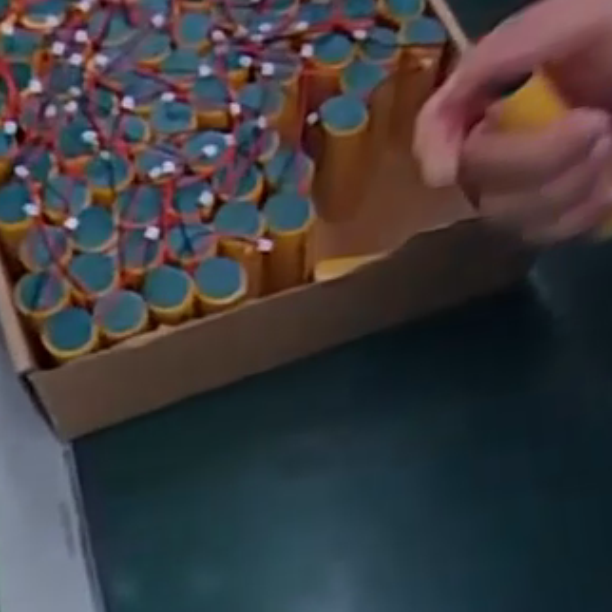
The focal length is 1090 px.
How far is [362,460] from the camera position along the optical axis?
494 millimetres

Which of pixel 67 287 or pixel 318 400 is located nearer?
pixel 67 287

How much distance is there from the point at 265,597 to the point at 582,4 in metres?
0.266

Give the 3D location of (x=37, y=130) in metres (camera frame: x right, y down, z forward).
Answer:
(-0.119, -0.078, 0.483)

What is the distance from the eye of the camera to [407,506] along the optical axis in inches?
18.99

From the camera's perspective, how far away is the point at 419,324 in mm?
526

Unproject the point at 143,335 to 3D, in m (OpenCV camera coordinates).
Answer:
(-0.066, 0.012, 0.439)

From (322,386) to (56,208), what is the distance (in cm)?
14.6

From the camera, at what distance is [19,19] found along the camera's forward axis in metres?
0.518

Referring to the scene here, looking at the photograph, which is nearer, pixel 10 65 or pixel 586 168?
pixel 586 168

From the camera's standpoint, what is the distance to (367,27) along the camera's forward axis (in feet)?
1.703

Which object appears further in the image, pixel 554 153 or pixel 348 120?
pixel 348 120

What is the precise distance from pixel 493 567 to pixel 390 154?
229 millimetres

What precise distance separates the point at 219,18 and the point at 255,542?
0.806ft

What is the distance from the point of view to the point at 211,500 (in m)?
0.481

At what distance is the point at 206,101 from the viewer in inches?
19.55

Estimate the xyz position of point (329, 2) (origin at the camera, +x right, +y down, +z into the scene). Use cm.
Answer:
(1.1, -14.3, 52.3)

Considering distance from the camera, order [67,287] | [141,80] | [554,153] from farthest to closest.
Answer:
[141,80], [67,287], [554,153]

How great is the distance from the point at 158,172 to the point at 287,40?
0.096 metres

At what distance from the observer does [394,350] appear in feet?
1.692

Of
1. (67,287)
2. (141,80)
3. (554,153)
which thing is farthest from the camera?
(141,80)

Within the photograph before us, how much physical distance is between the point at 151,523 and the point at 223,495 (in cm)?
3.4

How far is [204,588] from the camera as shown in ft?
1.515
